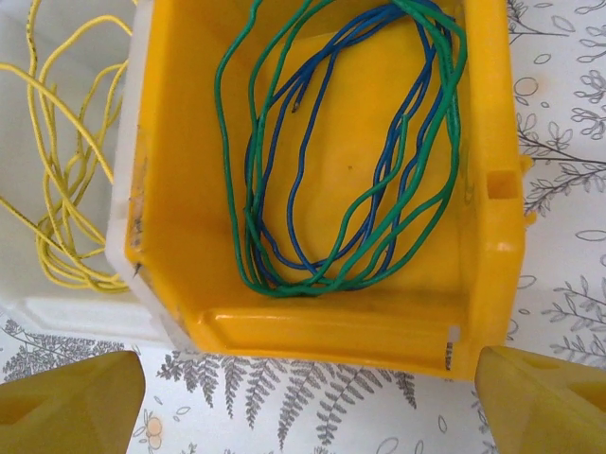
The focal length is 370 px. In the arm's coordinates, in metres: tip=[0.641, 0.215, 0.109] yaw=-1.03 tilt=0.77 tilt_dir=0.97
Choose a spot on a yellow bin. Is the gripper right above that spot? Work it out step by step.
Yellow bin: pixel (322, 326)
Where the gripper would land: (354, 352)
Error right in the picture ≈ -0.010 m
Error up in the picture ≈ 0.009 m
Picture right, in the arm's axes = (cos(yaw), sin(yaw)) = (cos(-1.03), sin(-1.03)) = (0.515, -0.857)
Picture up, in the arm's axes = (-sin(yaw), cos(yaw)) = (0.857, 0.515)
Move = error right · picture right + error up · picture up = -0.010 · (0.515, -0.857) + 0.009 · (0.857, 0.515) = (0.003, 0.013) m
New position = tip + move = (0.641, 0.215) + (0.003, 0.013) = (0.644, 0.228) m
Length of the move = √(0.003² + 0.013²) = 0.013 m
Lined up (within 0.02 m)? 0.013 < 0.02, so yes
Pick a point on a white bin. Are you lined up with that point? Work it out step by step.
White bin: pixel (77, 317)
Where the gripper would land: (354, 352)
Error right in the picture ≈ -0.145 m
Error up in the picture ≈ 0.015 m
Picture right, in the arm's axes = (cos(yaw), sin(yaw)) = (cos(-1.03), sin(-1.03)) = (0.515, -0.857)
Picture up, in the arm's axes = (-sin(yaw), cos(yaw)) = (0.857, 0.515)
Move = error right · picture right + error up · picture up = -0.145 · (0.515, -0.857) + 0.015 · (0.857, 0.515) = (-0.062, 0.132) m
New position = tip + move = (0.641, 0.215) + (-0.062, 0.132) = (0.579, 0.347) m
Length of the move = √((-0.062)² + 0.132²) = 0.146 m
Lined up (within 0.02 m)? 0.146 ≥ 0.02, so no
